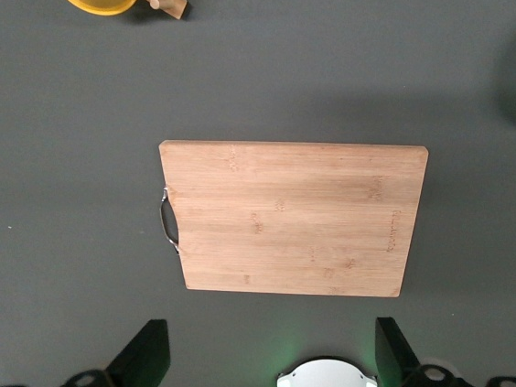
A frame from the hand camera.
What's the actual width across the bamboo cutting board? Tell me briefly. I'd estimate 12.8 in.
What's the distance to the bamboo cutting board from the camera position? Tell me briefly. Depth: 18.9 in.
